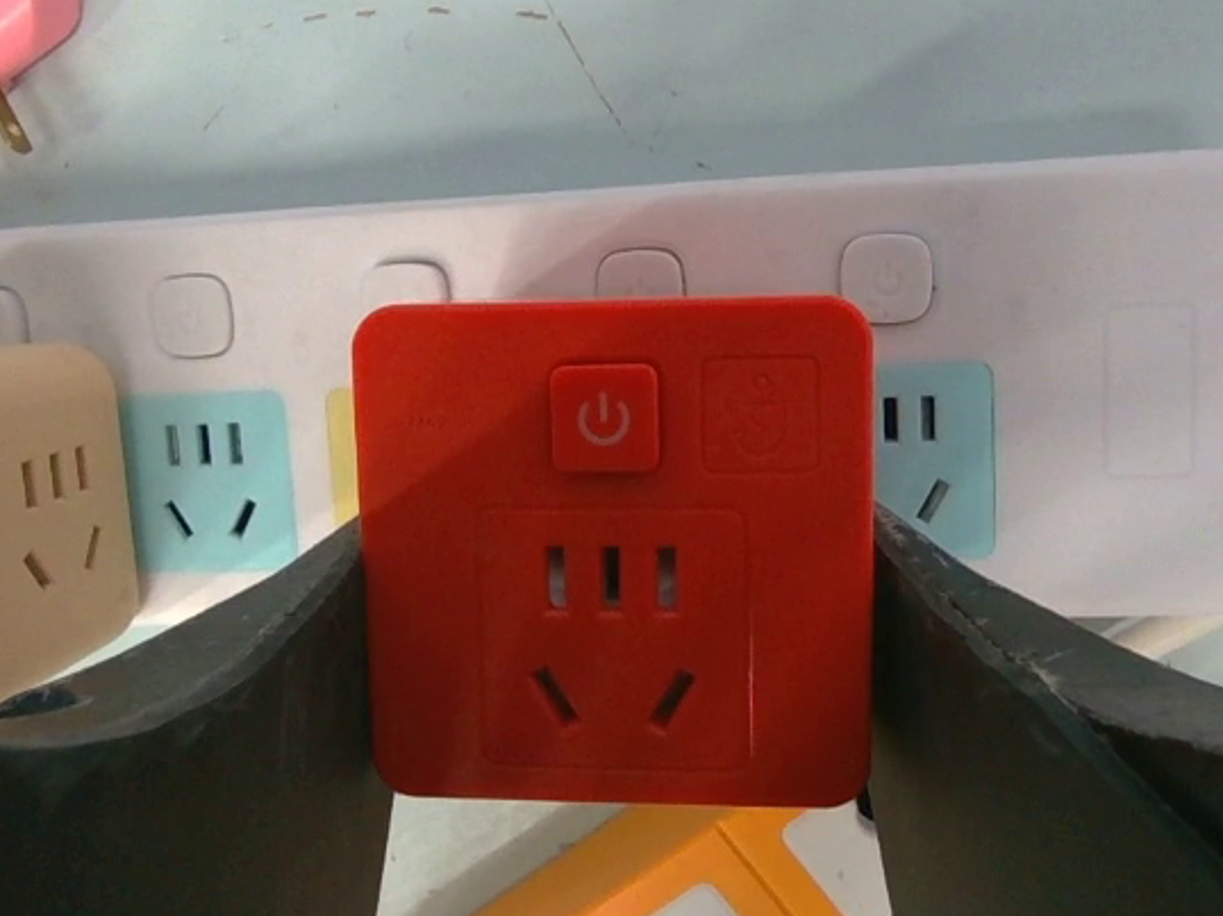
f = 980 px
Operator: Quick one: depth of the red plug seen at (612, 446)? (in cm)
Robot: 10.5
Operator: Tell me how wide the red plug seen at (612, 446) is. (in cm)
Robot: 5.8
